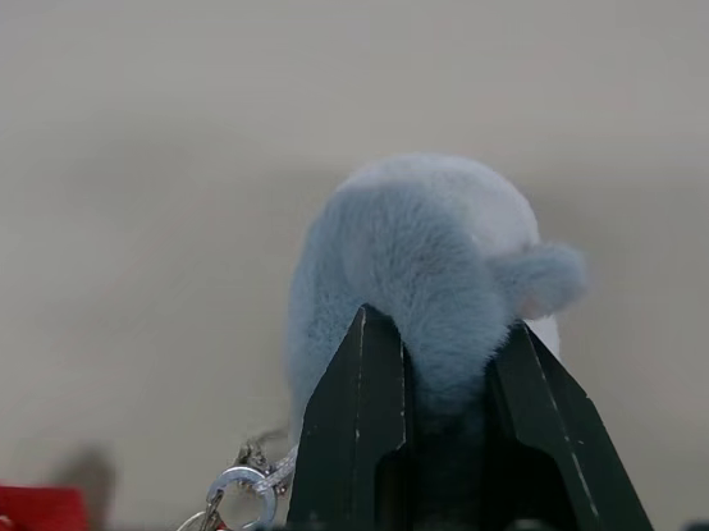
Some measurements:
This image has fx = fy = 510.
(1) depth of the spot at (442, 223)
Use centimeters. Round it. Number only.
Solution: 7
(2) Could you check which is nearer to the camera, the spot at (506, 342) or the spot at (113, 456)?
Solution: spot at (506, 342)
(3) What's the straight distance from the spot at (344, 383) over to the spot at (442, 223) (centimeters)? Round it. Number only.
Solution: 3
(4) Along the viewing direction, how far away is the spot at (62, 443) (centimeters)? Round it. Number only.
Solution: 14
